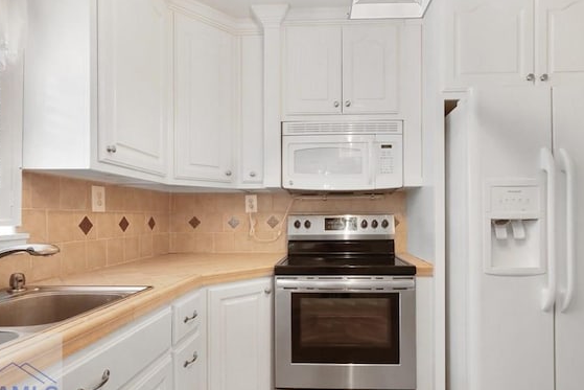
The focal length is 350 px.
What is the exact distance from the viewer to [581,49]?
5.64 ft

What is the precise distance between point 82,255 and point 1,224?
43 cm

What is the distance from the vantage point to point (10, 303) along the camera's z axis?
1.13m

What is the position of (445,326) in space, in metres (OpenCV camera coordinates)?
(0.79, 0.68, 1.76)

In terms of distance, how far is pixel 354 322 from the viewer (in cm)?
177

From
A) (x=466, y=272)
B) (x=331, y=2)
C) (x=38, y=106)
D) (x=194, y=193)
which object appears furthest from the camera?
(x=194, y=193)

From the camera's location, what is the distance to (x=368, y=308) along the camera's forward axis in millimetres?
1763

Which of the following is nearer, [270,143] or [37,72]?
[37,72]

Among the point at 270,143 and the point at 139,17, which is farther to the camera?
the point at 270,143

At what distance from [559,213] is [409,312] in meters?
0.80

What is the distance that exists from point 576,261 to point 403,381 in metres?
0.96

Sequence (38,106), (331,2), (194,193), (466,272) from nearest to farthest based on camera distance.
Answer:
(38,106), (466,272), (331,2), (194,193)

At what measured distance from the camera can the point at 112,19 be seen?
138 centimetres

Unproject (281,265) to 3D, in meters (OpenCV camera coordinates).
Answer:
(-0.05, 0.37, 1.83)

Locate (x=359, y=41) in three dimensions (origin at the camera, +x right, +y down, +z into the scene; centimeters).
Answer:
(40, -90, 207)

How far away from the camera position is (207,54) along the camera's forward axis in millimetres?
2027

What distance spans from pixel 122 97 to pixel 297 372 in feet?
4.97

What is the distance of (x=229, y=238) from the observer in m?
2.45

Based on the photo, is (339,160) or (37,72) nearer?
(37,72)

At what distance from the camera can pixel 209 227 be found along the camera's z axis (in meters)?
2.47

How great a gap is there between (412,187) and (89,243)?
174cm

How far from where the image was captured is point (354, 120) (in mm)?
2052

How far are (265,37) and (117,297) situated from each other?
1611mm
